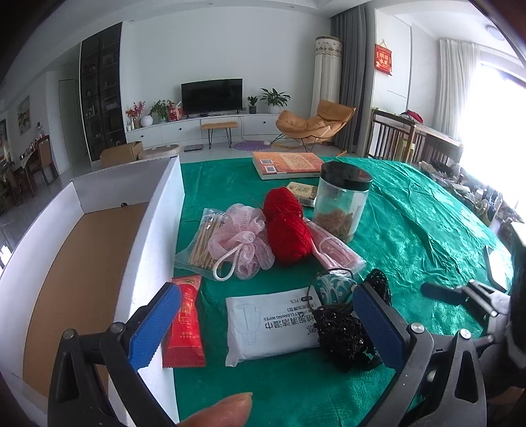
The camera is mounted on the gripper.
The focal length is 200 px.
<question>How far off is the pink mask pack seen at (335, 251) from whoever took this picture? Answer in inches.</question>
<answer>~10.7 in.</answer>
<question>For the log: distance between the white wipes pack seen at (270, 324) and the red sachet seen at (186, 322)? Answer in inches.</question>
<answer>~3.5 in.</answer>
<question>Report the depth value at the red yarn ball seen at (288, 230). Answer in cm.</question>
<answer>~26.5 cm.</answer>
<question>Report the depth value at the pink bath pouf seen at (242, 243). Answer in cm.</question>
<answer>~25.2 cm.</answer>
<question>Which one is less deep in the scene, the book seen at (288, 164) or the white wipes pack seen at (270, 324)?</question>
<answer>The white wipes pack.</answer>
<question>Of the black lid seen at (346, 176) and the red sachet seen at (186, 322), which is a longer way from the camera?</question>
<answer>The black lid.</answer>
